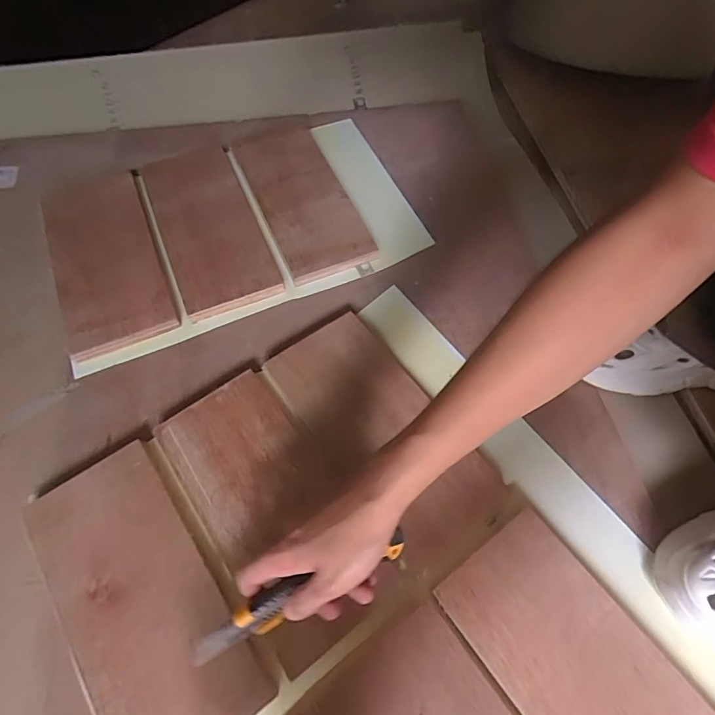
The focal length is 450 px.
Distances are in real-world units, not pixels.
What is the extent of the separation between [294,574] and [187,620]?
0.419 ft

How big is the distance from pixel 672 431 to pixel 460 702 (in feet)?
1.15

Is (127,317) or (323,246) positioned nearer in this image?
(127,317)

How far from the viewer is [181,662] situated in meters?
0.36

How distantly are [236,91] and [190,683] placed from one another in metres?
0.88

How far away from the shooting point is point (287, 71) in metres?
0.77

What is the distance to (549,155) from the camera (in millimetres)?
698

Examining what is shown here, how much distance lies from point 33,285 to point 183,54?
441 mm

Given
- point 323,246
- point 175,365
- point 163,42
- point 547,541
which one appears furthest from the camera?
point 163,42

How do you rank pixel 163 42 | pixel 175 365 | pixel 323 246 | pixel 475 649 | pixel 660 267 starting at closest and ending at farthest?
pixel 660 267, pixel 475 649, pixel 175 365, pixel 323 246, pixel 163 42

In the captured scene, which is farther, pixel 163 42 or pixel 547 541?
pixel 163 42

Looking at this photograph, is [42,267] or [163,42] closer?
[42,267]

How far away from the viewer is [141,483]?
43.3 centimetres

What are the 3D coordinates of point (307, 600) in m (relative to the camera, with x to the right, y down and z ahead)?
(-0.034, 0.167, 0.312)

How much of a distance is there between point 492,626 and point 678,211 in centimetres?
33.4

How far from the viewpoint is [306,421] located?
0.46 meters

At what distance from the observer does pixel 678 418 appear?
0.49 m

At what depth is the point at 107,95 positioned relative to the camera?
70.5 centimetres

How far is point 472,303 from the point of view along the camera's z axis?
568 millimetres

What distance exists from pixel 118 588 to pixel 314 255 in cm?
40.3

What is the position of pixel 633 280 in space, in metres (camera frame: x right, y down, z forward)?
(0.157, -0.044, 0.258)

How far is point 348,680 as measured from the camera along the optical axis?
13.48 inches

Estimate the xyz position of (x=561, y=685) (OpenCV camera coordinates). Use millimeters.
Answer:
(161, 259, 358)
